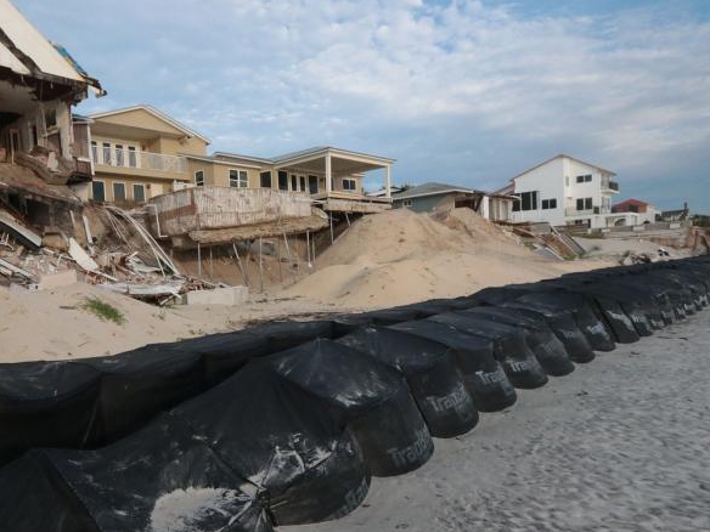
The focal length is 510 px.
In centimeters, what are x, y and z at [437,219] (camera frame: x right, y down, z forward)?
(455, -265, 3120)

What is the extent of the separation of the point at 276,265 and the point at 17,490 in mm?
22056

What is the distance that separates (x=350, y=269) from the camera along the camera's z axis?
20.7 metres

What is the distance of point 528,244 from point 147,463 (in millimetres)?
32777

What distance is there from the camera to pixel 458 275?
782 inches

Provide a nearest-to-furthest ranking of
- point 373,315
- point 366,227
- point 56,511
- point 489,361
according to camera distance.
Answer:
point 56,511
point 489,361
point 373,315
point 366,227

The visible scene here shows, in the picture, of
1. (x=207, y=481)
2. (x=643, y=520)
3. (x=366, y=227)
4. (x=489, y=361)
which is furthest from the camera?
(x=366, y=227)

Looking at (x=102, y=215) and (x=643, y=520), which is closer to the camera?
(x=643, y=520)

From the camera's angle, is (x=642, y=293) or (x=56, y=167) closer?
(x=642, y=293)

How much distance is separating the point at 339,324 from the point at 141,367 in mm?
2466

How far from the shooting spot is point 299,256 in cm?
2563

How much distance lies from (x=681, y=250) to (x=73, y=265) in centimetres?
4311

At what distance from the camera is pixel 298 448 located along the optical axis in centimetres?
312

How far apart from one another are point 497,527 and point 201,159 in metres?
27.9

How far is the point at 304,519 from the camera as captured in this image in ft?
9.91

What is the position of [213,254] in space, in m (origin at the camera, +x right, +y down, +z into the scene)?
(-6.27, -0.49, 21.80)

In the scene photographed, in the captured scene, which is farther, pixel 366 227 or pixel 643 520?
pixel 366 227

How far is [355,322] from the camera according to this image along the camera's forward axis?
6314mm

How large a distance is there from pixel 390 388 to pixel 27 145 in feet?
64.1

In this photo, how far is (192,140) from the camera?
29.1m

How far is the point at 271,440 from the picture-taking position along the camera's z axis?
122 inches

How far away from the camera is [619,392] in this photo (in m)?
6.10

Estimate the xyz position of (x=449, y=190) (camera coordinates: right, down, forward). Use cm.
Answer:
(646, -536, 3872)
